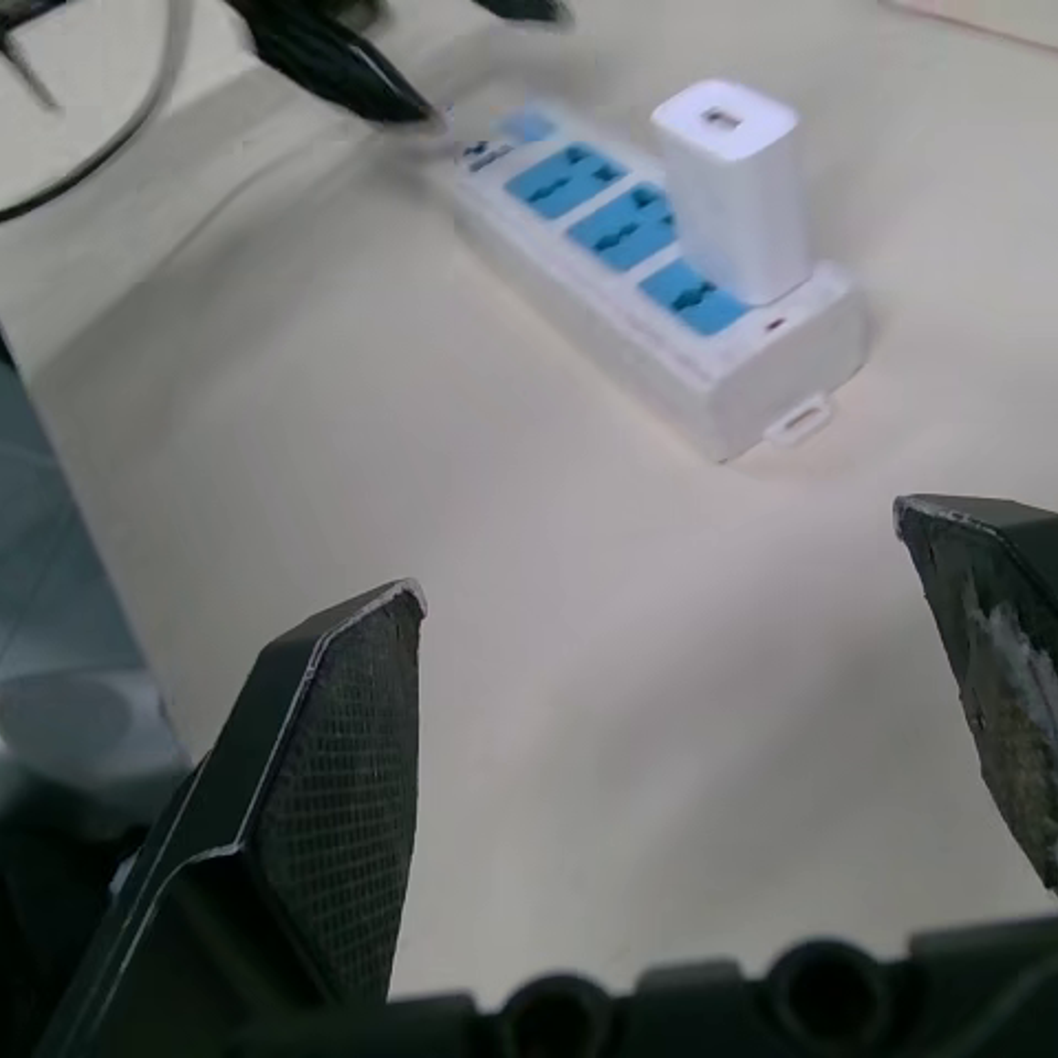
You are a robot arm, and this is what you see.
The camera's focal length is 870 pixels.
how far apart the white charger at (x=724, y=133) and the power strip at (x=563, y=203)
0.079 metres
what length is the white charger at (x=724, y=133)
0.054 metres
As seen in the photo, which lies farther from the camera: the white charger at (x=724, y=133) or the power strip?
The power strip
